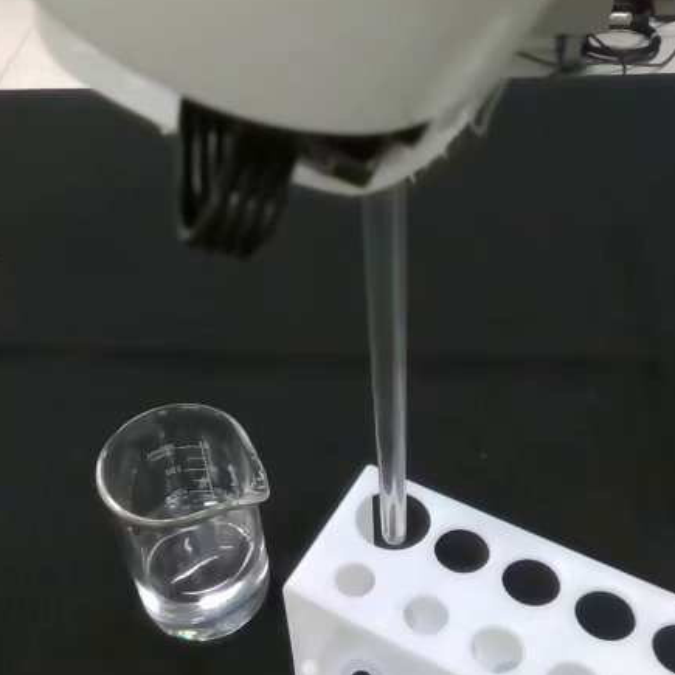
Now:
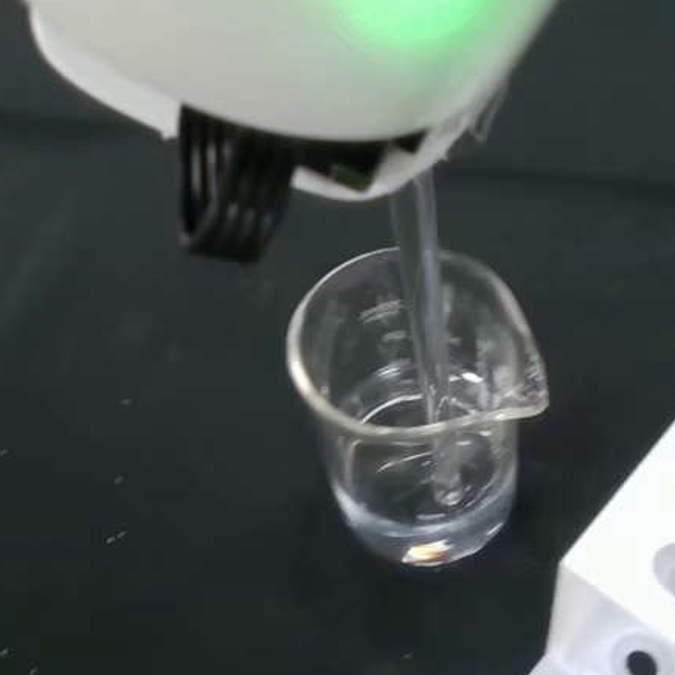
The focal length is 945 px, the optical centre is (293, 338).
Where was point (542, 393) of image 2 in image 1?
[266, 486]
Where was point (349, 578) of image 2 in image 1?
[155, 659]
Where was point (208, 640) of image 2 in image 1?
out of view
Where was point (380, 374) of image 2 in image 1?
[166, 502]
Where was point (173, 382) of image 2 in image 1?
[4, 538]
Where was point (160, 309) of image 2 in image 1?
out of view
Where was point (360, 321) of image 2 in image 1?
[148, 460]
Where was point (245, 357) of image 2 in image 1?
[63, 512]
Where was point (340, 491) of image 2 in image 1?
[143, 591]
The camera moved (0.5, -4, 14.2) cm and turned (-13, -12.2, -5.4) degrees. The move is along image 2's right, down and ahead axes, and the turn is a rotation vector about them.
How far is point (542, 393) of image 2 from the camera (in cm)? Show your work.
Same point in image 1: (266, 486)
Lens distortion: small
With the camera's turn undone = (266, 486) rotated by (13, 12.2, 5.4) degrees = (465, 277)
Shift in y = 277 − 393 = -116 px
Pixels from centre = 277 − 338 = -61 px
Depth = (focal length × move down − pixels from centre × move ahead) / shift = (945 × (-4) − (-61) × 14.2) / (-116) = (-3780 − (-866.2)) / (-116) = -2913.8 / (-116) = 25.1 cm
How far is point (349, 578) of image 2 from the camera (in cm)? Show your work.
Same point in image 1: (155, 659)
Lens distortion: small
With the camera's turn undone = (155, 659) rotated by (13, 12.2, 5.4) degrees = (341, 427)
Shift in y = 427 − 578 = -151 px
Pixels from centre = 427 − 338 = 89 px
Depth = (focal length × move down − pixels from centre × move ahead) / shift = (945 × (-4) − 89 × 14.2) / (-151) = (-3780 − 1263.8) / (-151) = -5043.8 / (-151) = 33.4 cm
